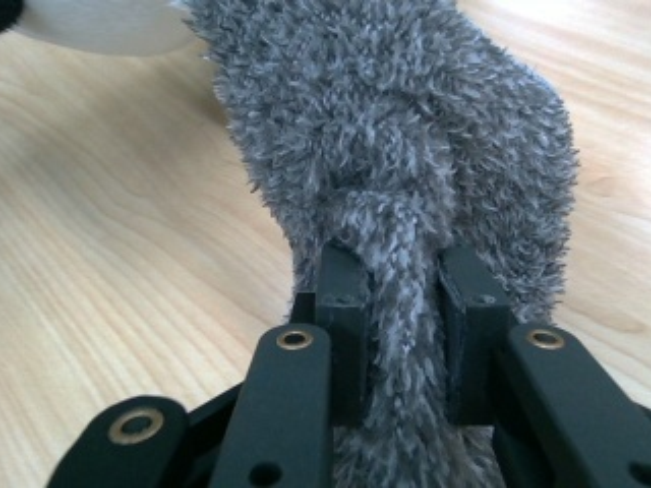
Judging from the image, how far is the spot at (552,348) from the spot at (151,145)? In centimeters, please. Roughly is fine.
28 cm

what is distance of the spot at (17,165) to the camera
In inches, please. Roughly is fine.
12 in

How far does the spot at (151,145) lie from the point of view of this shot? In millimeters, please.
288 mm

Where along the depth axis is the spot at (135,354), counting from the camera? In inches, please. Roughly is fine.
8 in

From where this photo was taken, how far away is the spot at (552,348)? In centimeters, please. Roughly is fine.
7 cm

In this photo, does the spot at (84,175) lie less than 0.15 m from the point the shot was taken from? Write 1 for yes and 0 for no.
0

